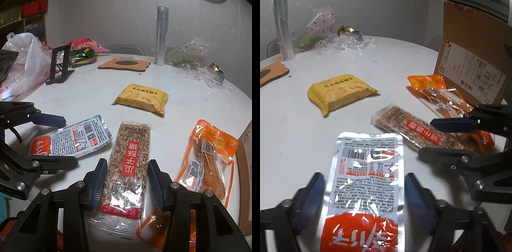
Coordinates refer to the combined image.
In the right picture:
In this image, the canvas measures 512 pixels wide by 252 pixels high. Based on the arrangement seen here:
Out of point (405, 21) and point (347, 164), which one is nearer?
point (347, 164)

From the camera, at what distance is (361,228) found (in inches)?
3.36

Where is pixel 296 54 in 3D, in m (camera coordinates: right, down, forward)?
(-0.329, -0.287, 0.417)

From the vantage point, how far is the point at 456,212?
0.070 meters

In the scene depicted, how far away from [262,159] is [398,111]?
0.180 metres

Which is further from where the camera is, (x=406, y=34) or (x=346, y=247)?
(x=406, y=34)

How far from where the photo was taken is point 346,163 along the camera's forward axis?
12.9cm

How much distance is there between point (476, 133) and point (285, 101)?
30.3 cm

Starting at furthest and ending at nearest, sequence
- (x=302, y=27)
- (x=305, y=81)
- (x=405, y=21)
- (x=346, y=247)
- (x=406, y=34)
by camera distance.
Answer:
(x=406, y=34), (x=405, y=21), (x=302, y=27), (x=305, y=81), (x=346, y=247)

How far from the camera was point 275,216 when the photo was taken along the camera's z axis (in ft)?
0.159

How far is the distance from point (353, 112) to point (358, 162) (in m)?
0.083

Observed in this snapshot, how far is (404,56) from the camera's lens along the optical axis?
418mm

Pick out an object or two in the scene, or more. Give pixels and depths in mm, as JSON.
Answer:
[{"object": "white round table", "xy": [261, 131], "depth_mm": 142}]

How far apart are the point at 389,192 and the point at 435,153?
5.6 cm

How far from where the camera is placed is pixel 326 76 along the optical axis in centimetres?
26.8

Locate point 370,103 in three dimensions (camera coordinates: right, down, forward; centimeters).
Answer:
(-2.2, -3.4, 20.8)

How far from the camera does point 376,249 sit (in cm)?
7.4

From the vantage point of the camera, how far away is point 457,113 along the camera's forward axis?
0.203 m
